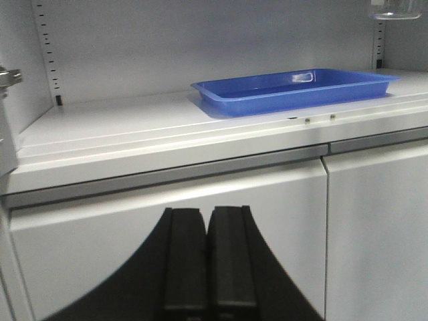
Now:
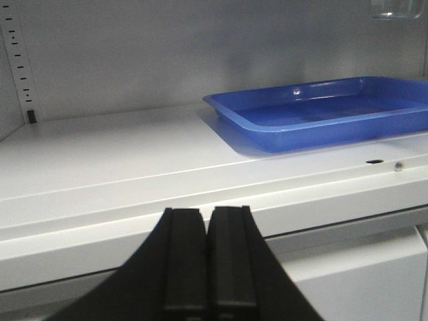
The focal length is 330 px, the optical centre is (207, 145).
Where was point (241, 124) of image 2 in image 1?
[213, 98]
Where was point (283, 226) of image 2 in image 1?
[232, 152]
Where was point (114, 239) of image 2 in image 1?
[133, 155]
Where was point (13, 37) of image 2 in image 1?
[46, 39]
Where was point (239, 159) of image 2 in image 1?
[210, 120]
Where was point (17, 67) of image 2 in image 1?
[48, 61]
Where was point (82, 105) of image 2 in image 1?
[98, 92]
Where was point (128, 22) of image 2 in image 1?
[133, 27]
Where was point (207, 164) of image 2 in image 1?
[190, 123]
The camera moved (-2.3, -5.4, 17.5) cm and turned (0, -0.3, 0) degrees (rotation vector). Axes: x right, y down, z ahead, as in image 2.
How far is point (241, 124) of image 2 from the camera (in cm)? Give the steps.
In image 1: (213, 98)
Lens distortion: small
Corrected for the turn = (213, 98) rotated by (0, 0.3, 0) degrees = (215, 98)
Shift in x = 215 - 241 = -26 px
Pixels from centre = 215 - 207 = 8 px
Depth = (focal length · move right - pixels from centre · move ahead) / shift = (330 · (-2.3) - 8 · 17.5) / (-26) = (-759 - 140) / (-26) = -899 / (-26) = 34.6 cm
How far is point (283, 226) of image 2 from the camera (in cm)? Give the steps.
In image 1: (232, 152)
Lens distortion: small
Corrected for the turn = (232, 152) rotated by (0, 0.3, 0) degrees = (234, 152)
Shift in y = 152 - 226 = -74 px
Pixels from centre = 152 - 145 = 7 px
Depth = (focal length · move down - pixels from centre · move ahead) / shift = (330 · (-5.4) - 7 · 17.5) / (-74) = (-1782 - 122.5) / (-74) = -1904.5 / (-74) = 25.7 cm
